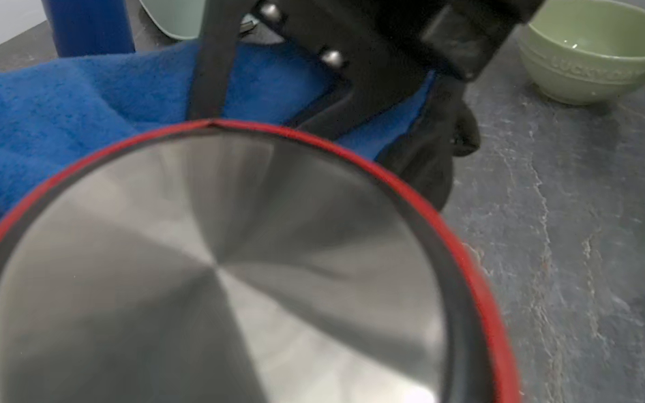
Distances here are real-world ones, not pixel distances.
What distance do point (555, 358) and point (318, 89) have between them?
24.2 cm

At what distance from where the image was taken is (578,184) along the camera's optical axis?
1.359 ft

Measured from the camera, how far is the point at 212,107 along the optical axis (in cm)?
12.8

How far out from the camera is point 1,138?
0.332ft

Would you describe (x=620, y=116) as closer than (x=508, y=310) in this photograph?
No

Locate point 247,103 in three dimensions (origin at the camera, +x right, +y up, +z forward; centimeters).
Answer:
(-2.4, 2.8, 13.7)

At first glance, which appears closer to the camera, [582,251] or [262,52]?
[262,52]

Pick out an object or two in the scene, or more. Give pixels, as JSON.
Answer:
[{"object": "round steel cap", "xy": [215, 322]}]

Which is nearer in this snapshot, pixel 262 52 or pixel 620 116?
pixel 262 52

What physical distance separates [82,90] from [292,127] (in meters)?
0.063

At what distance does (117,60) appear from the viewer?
0.130 m

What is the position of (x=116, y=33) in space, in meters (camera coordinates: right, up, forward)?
(-0.164, 0.125, 0.329)

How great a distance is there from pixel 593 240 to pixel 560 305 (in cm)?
6.6

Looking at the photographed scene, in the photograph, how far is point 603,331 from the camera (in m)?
0.327

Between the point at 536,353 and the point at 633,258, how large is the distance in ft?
0.364

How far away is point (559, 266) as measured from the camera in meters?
0.356

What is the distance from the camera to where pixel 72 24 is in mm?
305

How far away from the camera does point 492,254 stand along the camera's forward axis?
1.173 ft
